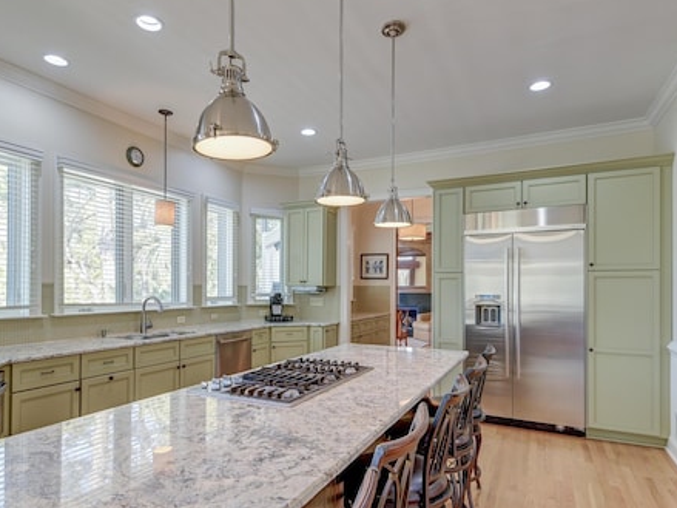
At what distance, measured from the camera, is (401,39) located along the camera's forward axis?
3003 mm

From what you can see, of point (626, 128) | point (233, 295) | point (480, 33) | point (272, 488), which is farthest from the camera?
point (233, 295)

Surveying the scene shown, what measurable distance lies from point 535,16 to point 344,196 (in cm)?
162

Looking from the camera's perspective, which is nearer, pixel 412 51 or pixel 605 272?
pixel 412 51

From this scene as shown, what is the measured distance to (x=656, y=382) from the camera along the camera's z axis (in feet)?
12.1

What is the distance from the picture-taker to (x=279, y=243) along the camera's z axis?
5.93 m

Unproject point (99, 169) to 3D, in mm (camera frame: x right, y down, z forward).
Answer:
(-2152, -752, 3909)

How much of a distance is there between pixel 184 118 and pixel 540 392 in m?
4.29

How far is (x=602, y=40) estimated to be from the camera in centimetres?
304

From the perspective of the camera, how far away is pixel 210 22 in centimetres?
277

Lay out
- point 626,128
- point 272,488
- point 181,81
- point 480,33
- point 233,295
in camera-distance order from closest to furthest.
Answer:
point 272,488, point 480,33, point 181,81, point 626,128, point 233,295

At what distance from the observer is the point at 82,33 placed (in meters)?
2.88

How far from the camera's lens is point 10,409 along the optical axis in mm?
2631

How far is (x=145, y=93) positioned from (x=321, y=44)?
169cm

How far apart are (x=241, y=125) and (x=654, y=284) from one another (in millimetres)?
3773

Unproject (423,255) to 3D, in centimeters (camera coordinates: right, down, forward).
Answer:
(197, 6, 1029)

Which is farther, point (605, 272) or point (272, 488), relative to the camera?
point (605, 272)

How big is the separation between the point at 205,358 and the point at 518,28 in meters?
3.71

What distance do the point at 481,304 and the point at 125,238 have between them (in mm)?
3528

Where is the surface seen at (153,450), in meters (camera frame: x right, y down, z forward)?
(-0.55, 0.58, 1.24)

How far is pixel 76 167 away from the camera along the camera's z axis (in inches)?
147

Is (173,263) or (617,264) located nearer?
(617,264)

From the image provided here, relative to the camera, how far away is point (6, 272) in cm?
322
